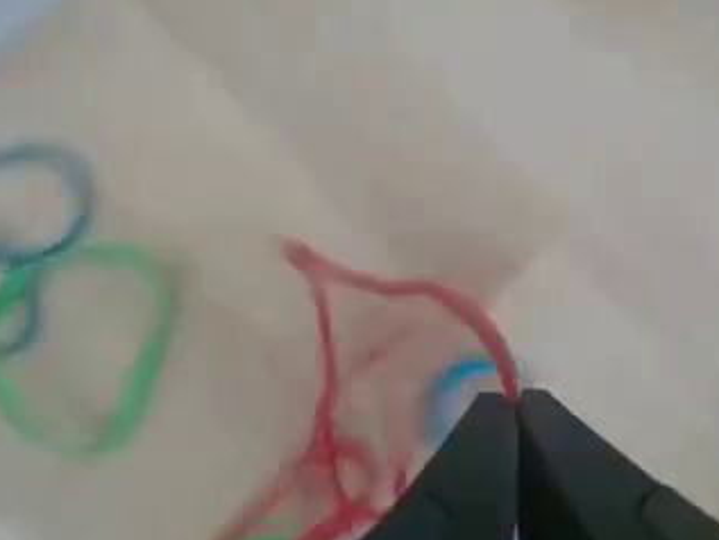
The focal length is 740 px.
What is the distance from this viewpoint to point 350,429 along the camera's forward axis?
8.98 inches

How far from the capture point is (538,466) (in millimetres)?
78

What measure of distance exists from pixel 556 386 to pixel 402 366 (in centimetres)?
5.1

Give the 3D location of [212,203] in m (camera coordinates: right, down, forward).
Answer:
(-0.043, -0.019, 0.221)

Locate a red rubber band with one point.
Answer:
(382, 350)

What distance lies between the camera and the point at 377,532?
6.3 cm

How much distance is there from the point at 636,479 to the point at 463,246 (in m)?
0.156

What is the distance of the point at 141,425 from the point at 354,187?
0.096 m

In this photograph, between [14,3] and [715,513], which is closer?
[14,3]

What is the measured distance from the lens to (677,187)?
0.753ft

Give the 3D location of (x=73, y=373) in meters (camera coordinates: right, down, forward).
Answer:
(-0.084, 0.031, 0.221)

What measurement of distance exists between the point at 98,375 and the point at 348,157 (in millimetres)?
98

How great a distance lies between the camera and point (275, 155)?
0.724ft

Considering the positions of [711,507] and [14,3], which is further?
[711,507]

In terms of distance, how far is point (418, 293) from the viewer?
22.7 cm

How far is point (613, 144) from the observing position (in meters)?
0.227

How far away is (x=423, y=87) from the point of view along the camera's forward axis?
0.222m
